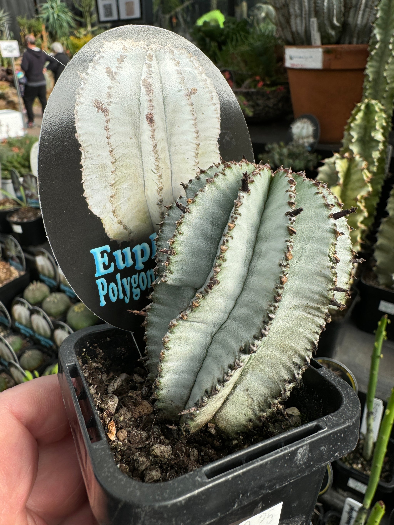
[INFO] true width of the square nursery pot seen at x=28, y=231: 6.9 centimeters
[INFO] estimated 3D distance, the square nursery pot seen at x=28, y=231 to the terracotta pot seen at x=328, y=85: 53.0 centimeters
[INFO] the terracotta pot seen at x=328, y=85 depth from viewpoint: 87.7 centimeters
